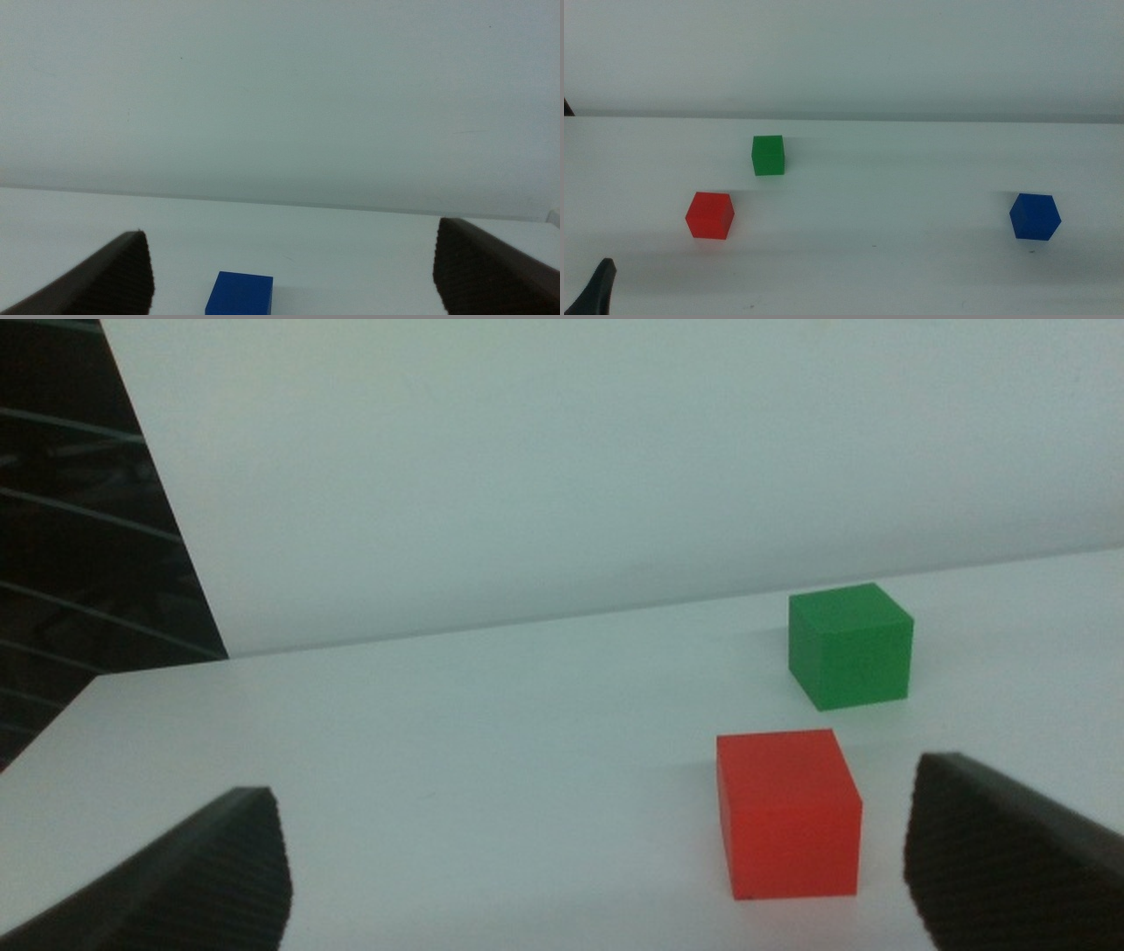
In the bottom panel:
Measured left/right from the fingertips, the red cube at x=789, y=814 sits 0.082 metres to the right.
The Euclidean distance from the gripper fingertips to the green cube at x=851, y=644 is 0.338 metres.
